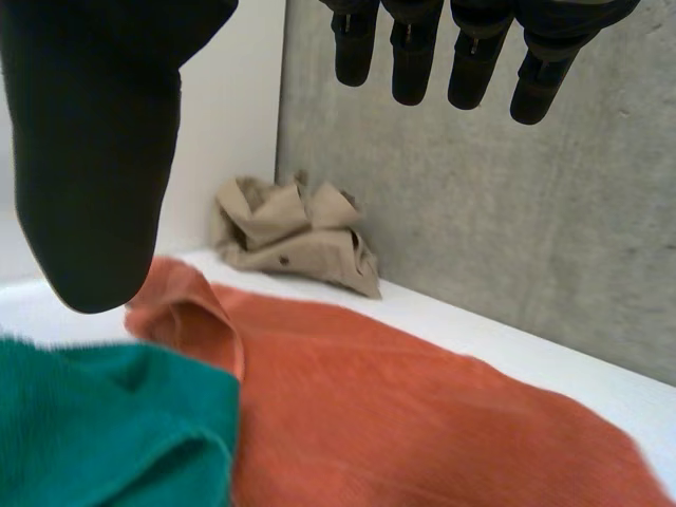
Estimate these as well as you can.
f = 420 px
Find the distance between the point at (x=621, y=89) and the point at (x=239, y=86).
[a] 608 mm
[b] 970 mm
a
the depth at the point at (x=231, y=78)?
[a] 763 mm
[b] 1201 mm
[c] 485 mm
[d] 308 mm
a
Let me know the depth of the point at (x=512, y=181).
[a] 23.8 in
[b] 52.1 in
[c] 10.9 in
a
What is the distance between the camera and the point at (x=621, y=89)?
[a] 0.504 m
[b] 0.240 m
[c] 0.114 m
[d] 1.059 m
a
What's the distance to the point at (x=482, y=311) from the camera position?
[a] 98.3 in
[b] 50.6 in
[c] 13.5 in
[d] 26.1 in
d
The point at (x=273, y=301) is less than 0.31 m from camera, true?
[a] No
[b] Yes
a
